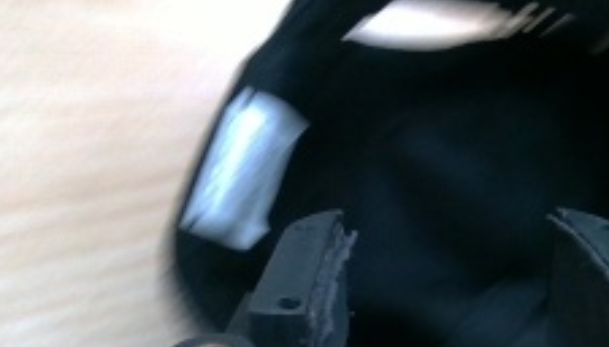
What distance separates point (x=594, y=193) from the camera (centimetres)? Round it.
Around 18cm
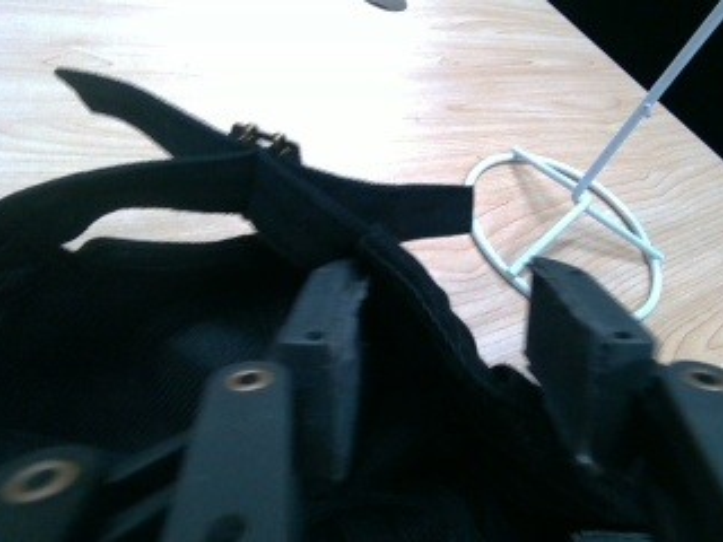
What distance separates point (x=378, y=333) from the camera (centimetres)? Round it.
Around 11cm
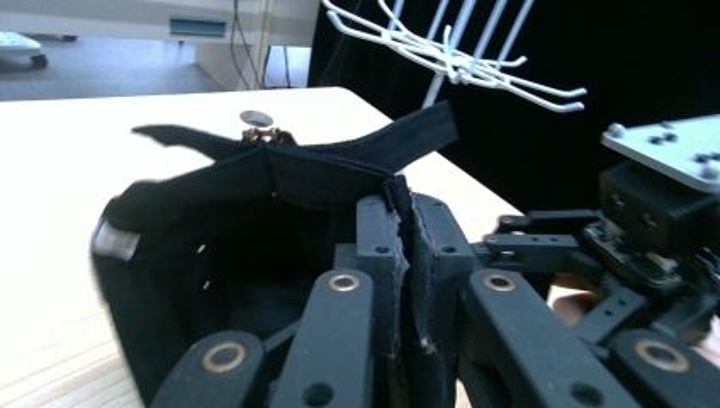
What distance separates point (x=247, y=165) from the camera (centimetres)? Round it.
Around 13cm
